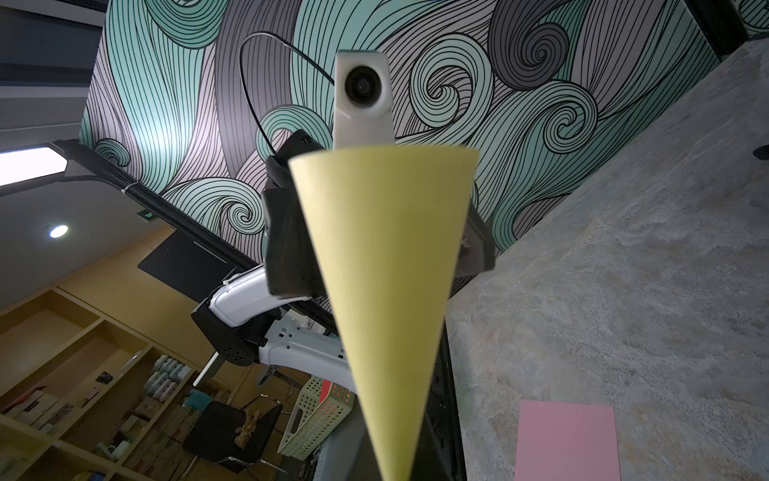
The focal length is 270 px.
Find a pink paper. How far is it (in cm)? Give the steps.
Location: (567, 435)
Opposite edges: (517, 440), (617, 440)
Size in pixels = 617 - 517 = 100 px
Actual size ≈ 11.5 cm
Distance = focal length * actual size / size in pixels = 270 * 11.5 / 100 = 31.1 cm
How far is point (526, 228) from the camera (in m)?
0.680
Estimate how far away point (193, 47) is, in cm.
57.0
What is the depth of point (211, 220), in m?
0.747
